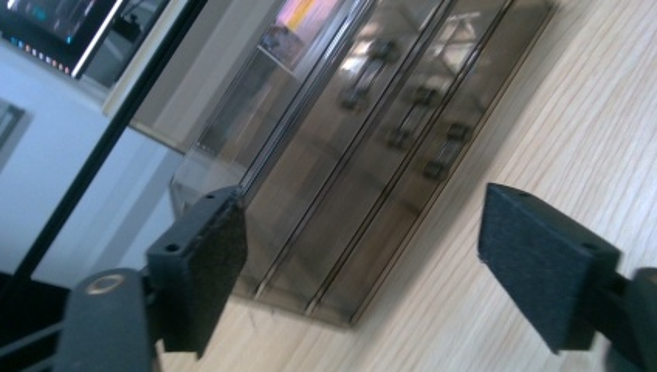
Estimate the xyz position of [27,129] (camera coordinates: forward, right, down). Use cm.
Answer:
(103.6, -93.8, -17.7)

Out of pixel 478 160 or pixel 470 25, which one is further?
pixel 478 160

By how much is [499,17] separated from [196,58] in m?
1.33

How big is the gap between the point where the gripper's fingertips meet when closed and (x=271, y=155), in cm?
5.2

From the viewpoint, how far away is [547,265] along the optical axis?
0.07 meters

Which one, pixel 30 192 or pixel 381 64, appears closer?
pixel 381 64

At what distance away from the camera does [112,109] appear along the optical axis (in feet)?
3.54

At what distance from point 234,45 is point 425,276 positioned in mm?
1380

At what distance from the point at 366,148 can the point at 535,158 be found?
0.283ft

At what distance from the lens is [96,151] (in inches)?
34.67

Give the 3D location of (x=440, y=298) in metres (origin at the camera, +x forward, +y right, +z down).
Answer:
(0.173, 0.058, 0.058)

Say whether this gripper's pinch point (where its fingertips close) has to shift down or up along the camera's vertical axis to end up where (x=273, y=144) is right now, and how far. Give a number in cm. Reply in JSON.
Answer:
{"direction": "up", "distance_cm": 2.5}

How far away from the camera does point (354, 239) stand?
18.2cm

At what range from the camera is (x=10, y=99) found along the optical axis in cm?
100.3

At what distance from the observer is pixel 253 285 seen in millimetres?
160

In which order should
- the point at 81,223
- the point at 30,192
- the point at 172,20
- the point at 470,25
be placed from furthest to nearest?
the point at 81,223, the point at 30,192, the point at 172,20, the point at 470,25

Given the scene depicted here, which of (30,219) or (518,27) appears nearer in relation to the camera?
(518,27)

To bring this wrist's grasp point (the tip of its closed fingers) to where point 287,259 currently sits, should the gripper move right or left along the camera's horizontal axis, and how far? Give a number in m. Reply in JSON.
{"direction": "left", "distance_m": 0.030}

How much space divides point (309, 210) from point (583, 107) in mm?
144

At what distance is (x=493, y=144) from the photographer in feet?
0.63

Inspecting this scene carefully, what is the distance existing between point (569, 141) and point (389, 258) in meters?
0.11

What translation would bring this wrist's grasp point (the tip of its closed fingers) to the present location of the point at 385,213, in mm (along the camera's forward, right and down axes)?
(73, 21, 7)

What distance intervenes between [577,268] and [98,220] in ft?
4.92

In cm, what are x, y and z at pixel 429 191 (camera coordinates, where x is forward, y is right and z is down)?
(19.7, 5.9, 0.3)

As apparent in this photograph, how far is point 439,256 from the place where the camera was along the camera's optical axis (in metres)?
0.18

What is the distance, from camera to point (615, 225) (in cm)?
13.5

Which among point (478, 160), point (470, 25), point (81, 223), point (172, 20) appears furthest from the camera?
point (81, 223)
